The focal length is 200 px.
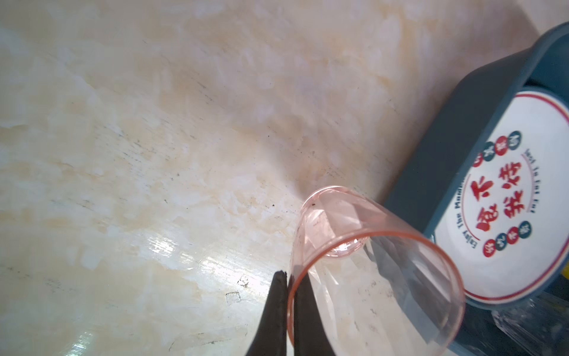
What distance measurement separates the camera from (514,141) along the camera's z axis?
202 mm

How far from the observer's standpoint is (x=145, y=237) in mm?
163

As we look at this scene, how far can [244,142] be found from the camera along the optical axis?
0.17 m

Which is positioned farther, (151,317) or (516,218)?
(516,218)

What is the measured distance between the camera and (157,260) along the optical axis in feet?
0.55

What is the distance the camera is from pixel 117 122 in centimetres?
14.9

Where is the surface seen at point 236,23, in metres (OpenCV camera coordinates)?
(-0.041, -0.109, 0.159)

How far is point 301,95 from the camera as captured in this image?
177 millimetres

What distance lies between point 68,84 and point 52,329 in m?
0.18

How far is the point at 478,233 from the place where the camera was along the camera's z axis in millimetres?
205

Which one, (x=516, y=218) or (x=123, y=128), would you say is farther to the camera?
(x=516, y=218)

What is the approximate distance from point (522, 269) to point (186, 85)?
0.37 m

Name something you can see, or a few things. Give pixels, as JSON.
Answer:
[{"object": "pinkish cup", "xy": [354, 246]}]

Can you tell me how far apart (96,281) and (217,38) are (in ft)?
0.68

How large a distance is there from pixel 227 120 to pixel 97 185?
108 millimetres

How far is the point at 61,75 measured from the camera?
0.14 m

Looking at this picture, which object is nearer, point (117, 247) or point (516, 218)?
point (117, 247)

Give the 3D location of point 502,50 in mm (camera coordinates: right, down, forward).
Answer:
(237, -123, 219)
